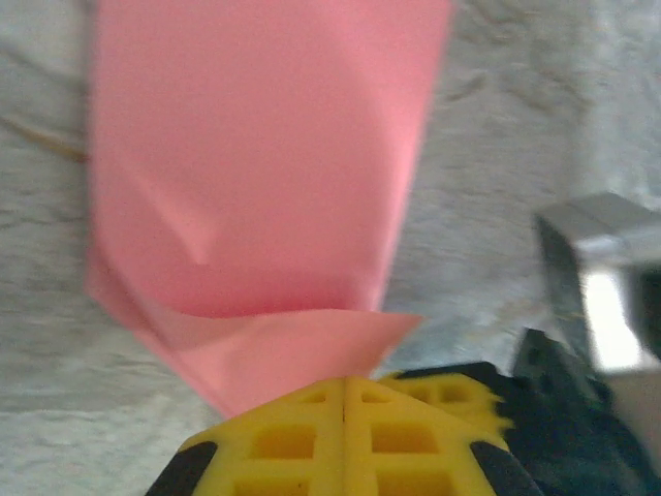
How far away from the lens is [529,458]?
4.32 inches

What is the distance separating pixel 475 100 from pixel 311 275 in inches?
3.86

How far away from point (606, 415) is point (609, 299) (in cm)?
4.9

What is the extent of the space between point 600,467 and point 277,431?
93 mm

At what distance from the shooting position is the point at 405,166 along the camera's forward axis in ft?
0.478

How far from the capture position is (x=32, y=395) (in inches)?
3.56

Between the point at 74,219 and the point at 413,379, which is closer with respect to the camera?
the point at 74,219

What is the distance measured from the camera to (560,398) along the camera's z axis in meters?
0.130

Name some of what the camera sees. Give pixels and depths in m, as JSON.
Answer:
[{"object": "sheet", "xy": [248, 155], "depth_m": 0.109}]

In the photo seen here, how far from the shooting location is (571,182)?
0.756 feet

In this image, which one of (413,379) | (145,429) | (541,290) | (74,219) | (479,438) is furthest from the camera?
(541,290)

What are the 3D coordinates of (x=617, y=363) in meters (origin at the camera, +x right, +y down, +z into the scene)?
(0.072, 0.029, 0.103)

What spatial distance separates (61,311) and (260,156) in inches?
2.39

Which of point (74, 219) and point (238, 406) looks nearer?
point (74, 219)

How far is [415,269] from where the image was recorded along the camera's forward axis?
0.163 metres

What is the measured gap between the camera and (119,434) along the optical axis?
0.105m

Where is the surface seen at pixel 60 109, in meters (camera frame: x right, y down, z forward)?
(-0.056, -0.028, 0.082)

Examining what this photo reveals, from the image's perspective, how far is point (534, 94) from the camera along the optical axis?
0.186m
